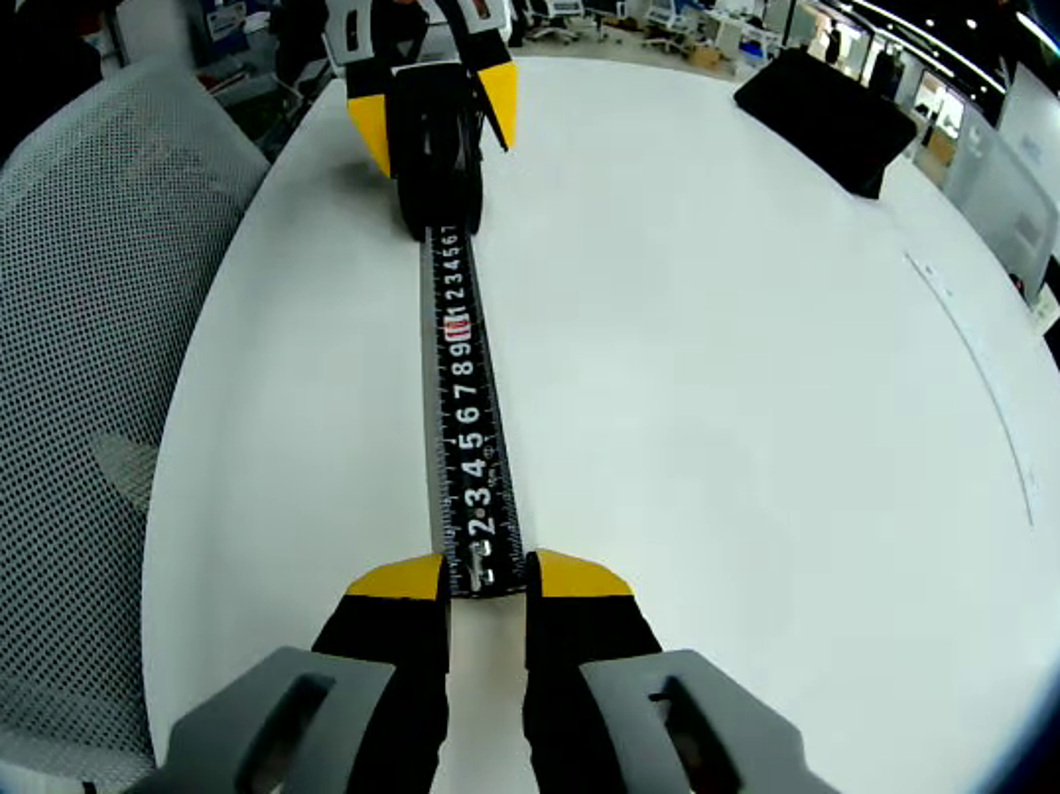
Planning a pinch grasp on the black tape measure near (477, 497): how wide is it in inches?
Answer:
~0.9 inches
